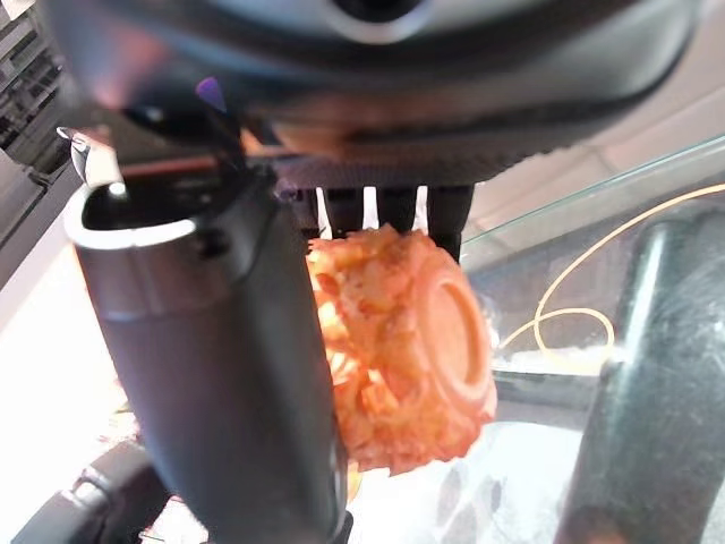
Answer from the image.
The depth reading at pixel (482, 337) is 11 centimeters.
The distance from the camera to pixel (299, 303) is 6 centimeters.
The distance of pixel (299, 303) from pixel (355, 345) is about 4 centimeters.
